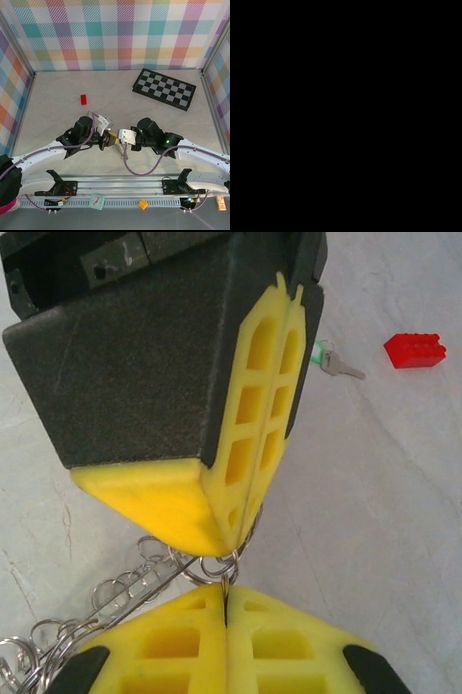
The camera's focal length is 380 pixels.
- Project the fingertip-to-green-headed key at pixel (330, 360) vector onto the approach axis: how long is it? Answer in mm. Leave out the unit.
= 308
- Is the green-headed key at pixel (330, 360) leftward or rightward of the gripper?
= right
